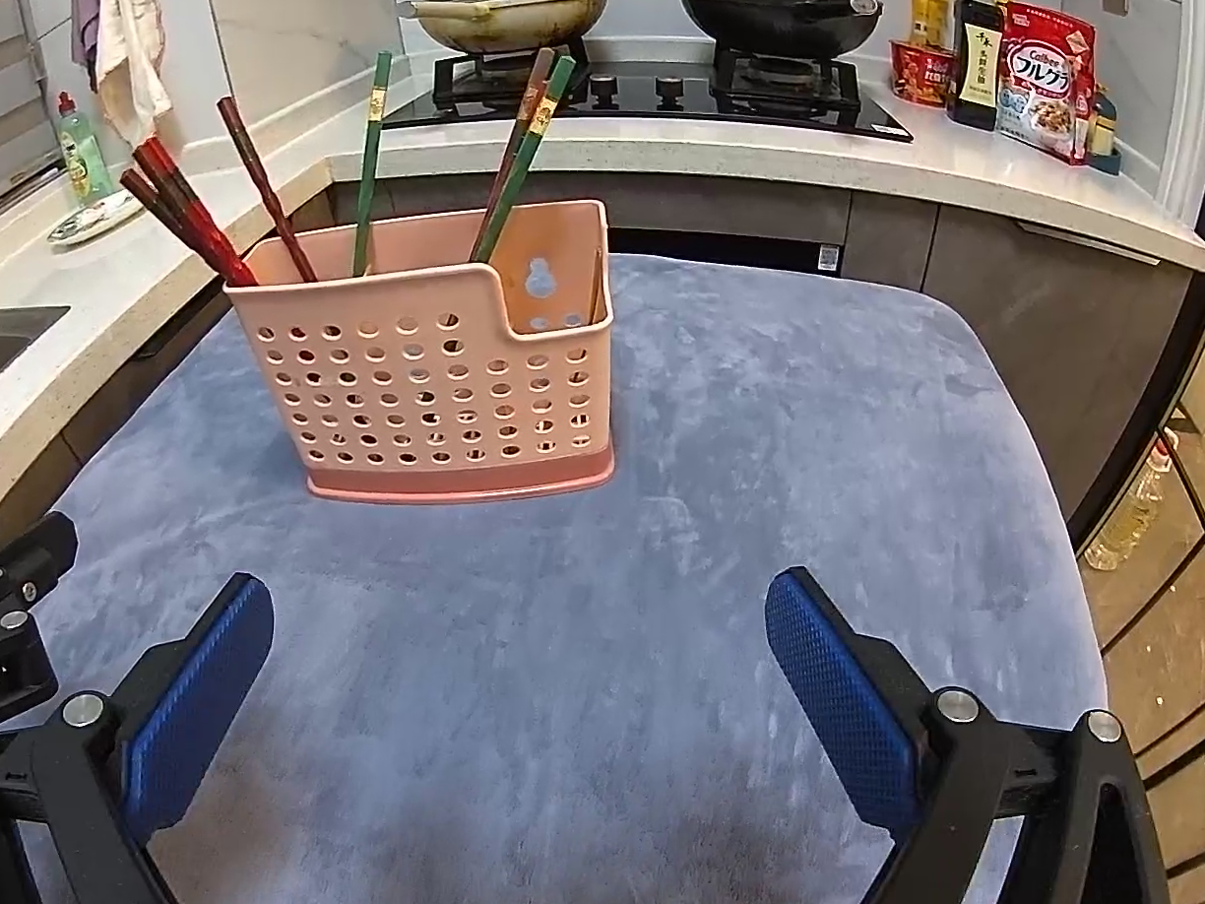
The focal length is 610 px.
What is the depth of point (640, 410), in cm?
38.9
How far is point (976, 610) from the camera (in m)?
0.244
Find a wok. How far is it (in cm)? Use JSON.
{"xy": [759, 12], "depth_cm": 64.8}
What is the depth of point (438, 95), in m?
0.884
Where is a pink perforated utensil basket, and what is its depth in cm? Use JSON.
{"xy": [436, 376], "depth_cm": 29.3}
